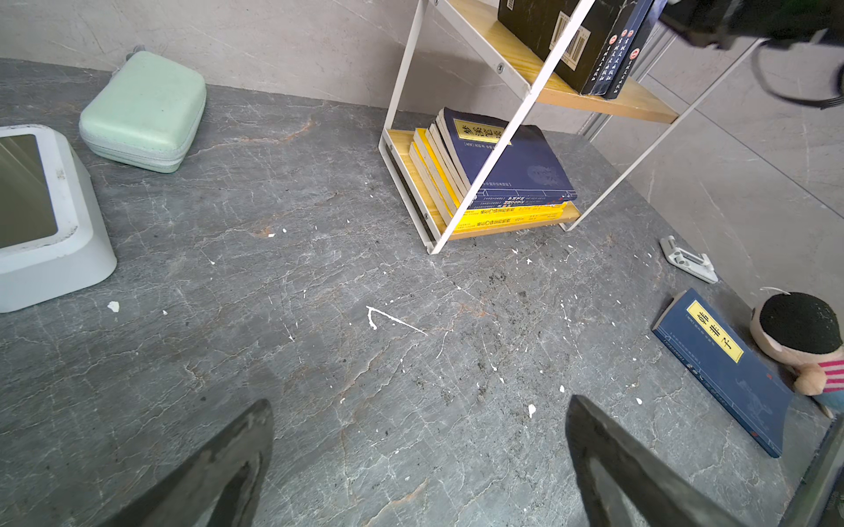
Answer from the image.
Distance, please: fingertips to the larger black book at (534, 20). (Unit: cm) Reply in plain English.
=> The Euclidean distance from the gripper fingertips to the larger black book at (534, 20) is 33.8 cm.
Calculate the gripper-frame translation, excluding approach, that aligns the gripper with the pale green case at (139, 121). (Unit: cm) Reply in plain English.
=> Along its own axes, the gripper should go toward the pale green case by 27.2 cm to the left and 6.4 cm up.
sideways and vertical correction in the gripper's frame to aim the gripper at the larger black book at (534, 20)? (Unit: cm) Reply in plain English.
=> The alignment correction needed for the larger black book at (534, 20) in the gripper frame is 11.3 cm to the right and 14.5 cm up.
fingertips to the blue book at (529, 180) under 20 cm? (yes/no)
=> No.
